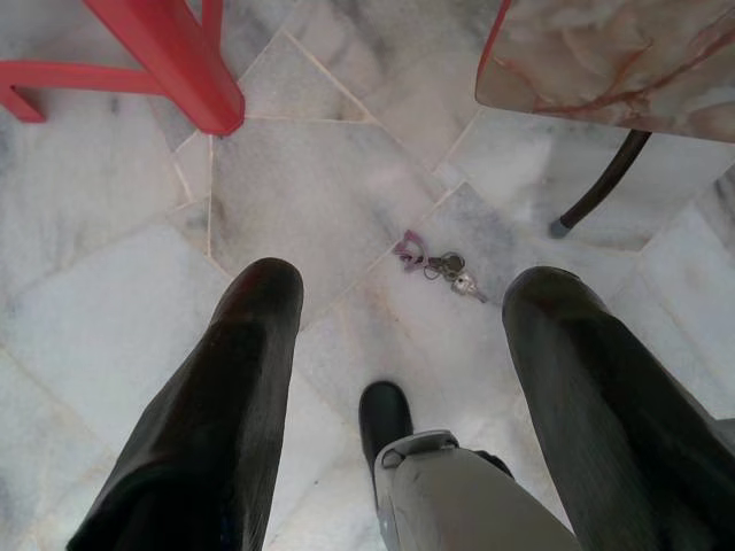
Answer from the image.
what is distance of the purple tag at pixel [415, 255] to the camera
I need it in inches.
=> ~26.5 inches
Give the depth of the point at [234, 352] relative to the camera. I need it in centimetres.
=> ~6.7 centimetres
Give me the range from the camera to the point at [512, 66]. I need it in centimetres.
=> ~37.2 centimetres
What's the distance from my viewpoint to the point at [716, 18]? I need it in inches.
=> ~11.6 inches
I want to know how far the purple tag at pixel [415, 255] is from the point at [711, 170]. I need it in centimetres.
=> ~46.3 centimetres
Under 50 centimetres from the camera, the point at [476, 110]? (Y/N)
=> N
